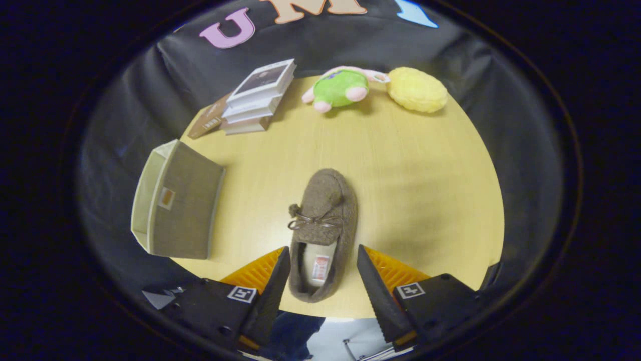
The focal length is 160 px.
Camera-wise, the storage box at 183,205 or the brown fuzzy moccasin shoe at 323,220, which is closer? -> the brown fuzzy moccasin shoe
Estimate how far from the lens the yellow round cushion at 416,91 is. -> 273 mm
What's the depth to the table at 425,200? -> 258 mm
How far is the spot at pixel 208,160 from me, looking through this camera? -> 325 mm
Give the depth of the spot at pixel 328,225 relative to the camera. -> 206 mm
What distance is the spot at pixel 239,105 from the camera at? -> 366 mm
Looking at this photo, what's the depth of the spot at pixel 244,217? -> 313 mm
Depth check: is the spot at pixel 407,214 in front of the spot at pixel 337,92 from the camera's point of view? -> yes
